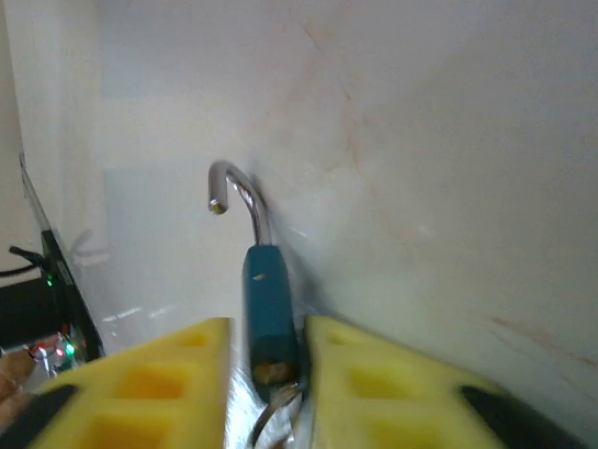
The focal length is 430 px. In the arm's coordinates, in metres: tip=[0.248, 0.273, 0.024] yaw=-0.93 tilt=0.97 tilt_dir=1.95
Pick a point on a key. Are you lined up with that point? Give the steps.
Key: at (268, 301)
Going straight down, the gripper lands at: (317, 319)
Gap right in the picture ≈ 0.001 m
Gap up in the picture ≈ 0.010 m
Picture right, in the arm's axes = (cos(yaw), sin(yaw)) = (cos(-0.93), sin(-0.93)) = (0.598, -0.802)
Picture up, in the arm's axes = (-sin(yaw), cos(yaw)) = (0.802, 0.598)
Move = gap right × picture right + gap up × picture up = 0.001 × (0.598, -0.802) + 0.010 × (0.802, 0.598) = (0.009, 0.005) m
Goal = tip + move = (0.248, 0.273) + (0.009, 0.005) = (0.257, 0.278) m
Length of the move = √(0.009² + 0.005²) = 0.010 m
Lined up (within 0.02 m)? 0.010 < 0.02, so yes
